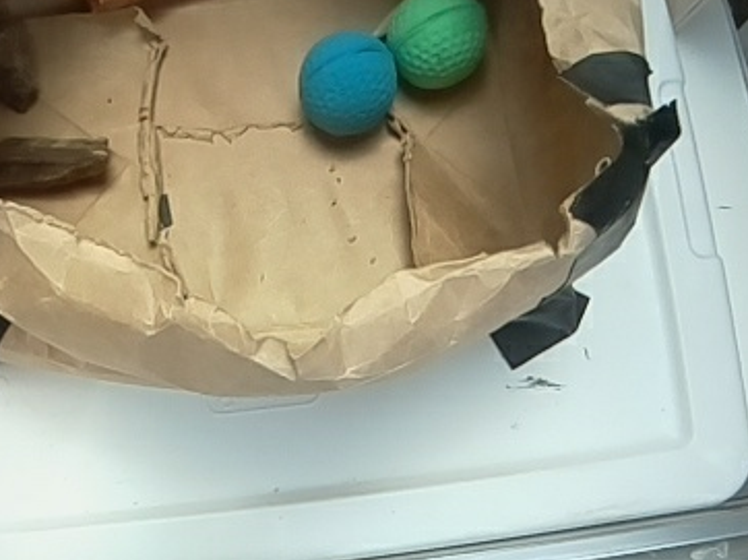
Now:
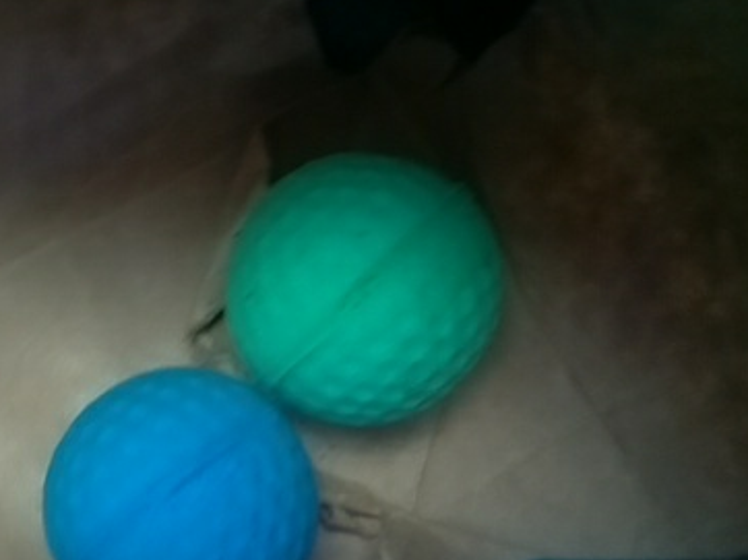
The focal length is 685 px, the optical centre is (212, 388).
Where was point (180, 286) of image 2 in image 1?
[369, 28]
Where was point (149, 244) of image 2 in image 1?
[363, 9]
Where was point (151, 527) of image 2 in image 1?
[342, 64]
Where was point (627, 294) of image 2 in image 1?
[536, 87]
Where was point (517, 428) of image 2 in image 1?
[476, 128]
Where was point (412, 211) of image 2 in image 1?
[462, 2]
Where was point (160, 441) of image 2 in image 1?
[355, 42]
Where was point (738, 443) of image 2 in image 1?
[556, 153]
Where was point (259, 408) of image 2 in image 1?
[388, 51]
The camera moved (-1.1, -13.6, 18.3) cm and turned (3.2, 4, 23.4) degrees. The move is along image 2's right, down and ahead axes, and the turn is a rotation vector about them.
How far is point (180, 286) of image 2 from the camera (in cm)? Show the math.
In image 1: (369, 28)
Lens distortion: too large to triangulate
Depth ≈ 12.6 cm
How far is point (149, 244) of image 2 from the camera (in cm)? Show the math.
In image 1: (363, 9)
Lens distortion: too large to triangulate
Depth ≈ 12.7 cm
